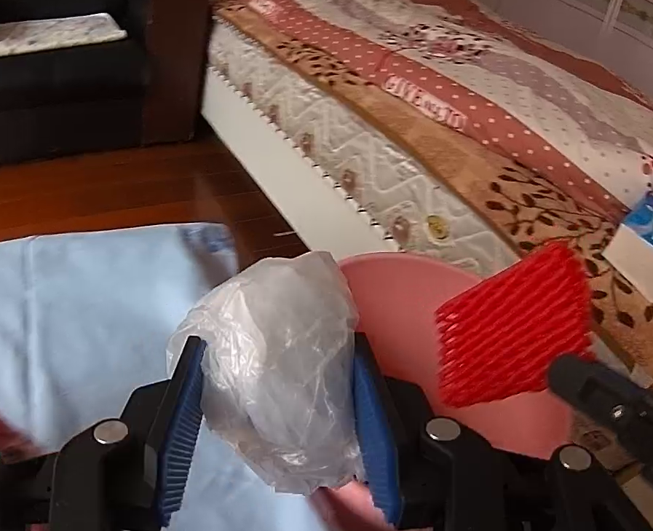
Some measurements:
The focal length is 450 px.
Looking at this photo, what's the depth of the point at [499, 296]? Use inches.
8.3

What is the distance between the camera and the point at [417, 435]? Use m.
0.086

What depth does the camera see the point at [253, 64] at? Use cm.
105.3

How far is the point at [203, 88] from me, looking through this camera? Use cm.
134.8

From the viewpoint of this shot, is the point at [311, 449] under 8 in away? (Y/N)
Y

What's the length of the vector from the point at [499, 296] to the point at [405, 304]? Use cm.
18.0

